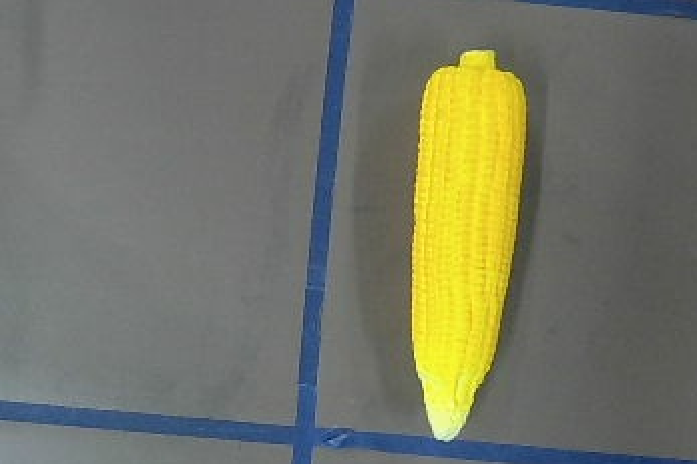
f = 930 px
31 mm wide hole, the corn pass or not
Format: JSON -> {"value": false}
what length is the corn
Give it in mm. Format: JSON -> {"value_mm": 190}
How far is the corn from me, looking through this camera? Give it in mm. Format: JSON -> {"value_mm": 439}
